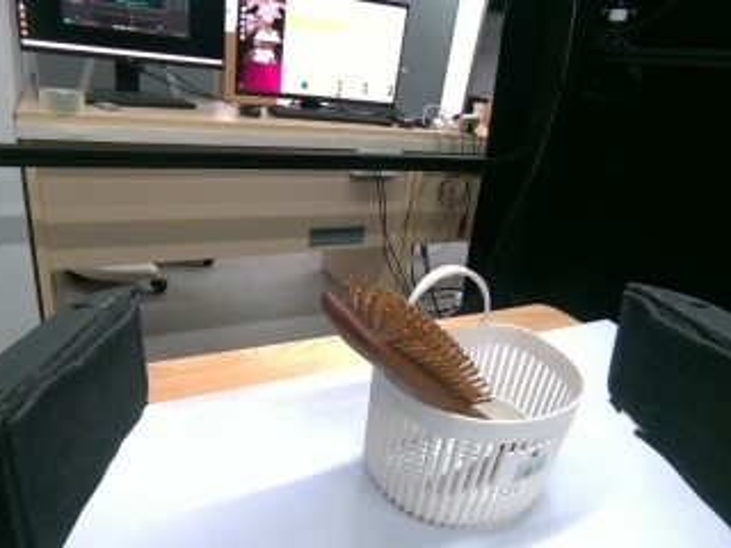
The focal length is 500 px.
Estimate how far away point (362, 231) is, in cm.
173.7
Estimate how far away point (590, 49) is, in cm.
136.4
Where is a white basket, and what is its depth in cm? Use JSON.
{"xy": [458, 466], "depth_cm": 32.3}
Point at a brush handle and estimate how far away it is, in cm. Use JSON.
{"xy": [380, 355], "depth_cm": 27.3}
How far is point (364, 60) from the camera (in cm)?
179.4
